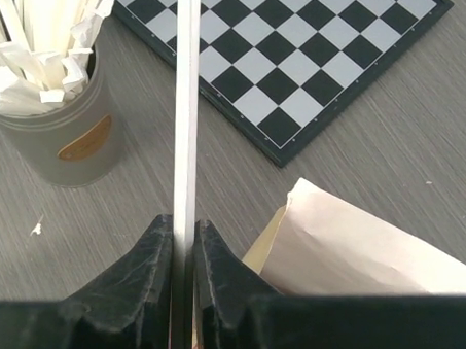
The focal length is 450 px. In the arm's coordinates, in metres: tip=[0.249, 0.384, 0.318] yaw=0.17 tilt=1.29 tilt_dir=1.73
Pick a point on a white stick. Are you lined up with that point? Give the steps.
White stick: at (182, 210)
Spot straight below the gripper: (182, 229)
Error right in the picture ≈ -0.001 m
Error up in the picture ≈ -0.003 m
Picture right, in the arm's axes = (cos(yaw), sin(yaw)) = (cos(0.17), sin(0.17)) = (0.986, 0.169)
Picture up, in the arm's axes = (-sin(yaw), cos(yaw)) = (-0.169, 0.986)
Move = error right * picture right + error up * picture up = -0.001 * (0.986, 0.169) + (-0.003) * (-0.169, 0.986) = (0.000, -0.003) m
Goal = tip + move = (0.249, 0.384) + (0.000, -0.003) = (0.249, 0.381) m
Distance to move = sqrt(0.000^2 + (-0.003)^2) = 0.003 m
Lined up (within 0.02 m)? 0.003 < 0.02, so yes
